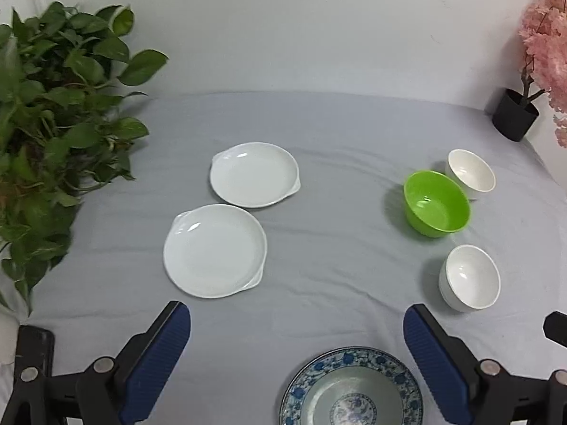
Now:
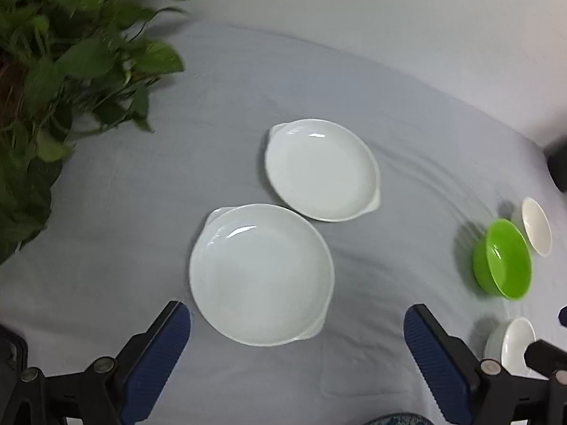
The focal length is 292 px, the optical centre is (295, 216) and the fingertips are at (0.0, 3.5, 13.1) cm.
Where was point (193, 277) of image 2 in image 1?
[166, 260]
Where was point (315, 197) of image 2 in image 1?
[249, 194]
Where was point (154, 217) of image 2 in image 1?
[139, 230]
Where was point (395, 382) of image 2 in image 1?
[346, 323]
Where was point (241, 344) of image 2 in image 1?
[203, 298]
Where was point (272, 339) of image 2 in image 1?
[225, 292]
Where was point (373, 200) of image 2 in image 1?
[294, 185]
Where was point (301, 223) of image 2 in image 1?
[239, 211]
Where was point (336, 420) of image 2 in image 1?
[292, 358]
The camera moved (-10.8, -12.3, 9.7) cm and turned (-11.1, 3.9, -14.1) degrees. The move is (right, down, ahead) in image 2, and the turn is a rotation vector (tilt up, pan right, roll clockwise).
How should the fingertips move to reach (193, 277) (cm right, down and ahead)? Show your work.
Same point in image 1: (166, 260)
Lens distortion: small
With the camera's turn undone = (166, 260) rotated by (11.1, -3.9, 14.1) degrees = (141, 168)
Parallax in y = 168 - 277 = -109 px
Pixels from centre = 168 - 216 = -48 px
Depth = (focal length * move down - pixels from centre * move ahead) / parallax = (292 * (-12.3) - (-48) * 9.7) / (-109) = (-3591.6 - (-465.6)) / (-109) = -3126 / (-109) = 28.7 cm
Right of the camera: about -10.6 cm
Down from the camera: about 6.3 cm
Offset = (right, down, depth) - fingertips = (-10.6, 6.3, 28.7) - (0.0, 3.5, 13.1) = (-10.6, 2.8, 15.6) cm
Between the fingers? no
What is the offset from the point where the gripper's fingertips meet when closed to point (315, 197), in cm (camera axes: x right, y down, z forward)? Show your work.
Same point in image 1: (249, 194)
Lens distortion: small
With the camera's turn undone = (249, 194) rotated by (11.1, -3.9, 14.1) degrees = (241, 122)
Parallax in y = 122 - 197 = -75 px
Pixels from centre = 122 - 216 = -94 px
Depth = (focal length * move down - pixels from centre * move ahead) / parallax = (292 * (-12.3) - (-94) * 9.7) / (-75) = (-3591.6 - (-911.8)) / (-75) = -2679.8 / (-75) = 35.7 cm
Right of the camera = (x - centre x) * depth / focal length = (315 - 295) * 35.7 / 292 = 2.4 cm
Down from the camera = (y - centre y) * depth / focal length = (197 - 216) * 35.7 / 292 = -2.3 cm
Offset = (right, down, depth) - fingertips = (2.4, -2.3, 35.7) - (0.0, 3.5, 13.1) = (2.4, -5.8, 22.6) cm
Between the fingers? no
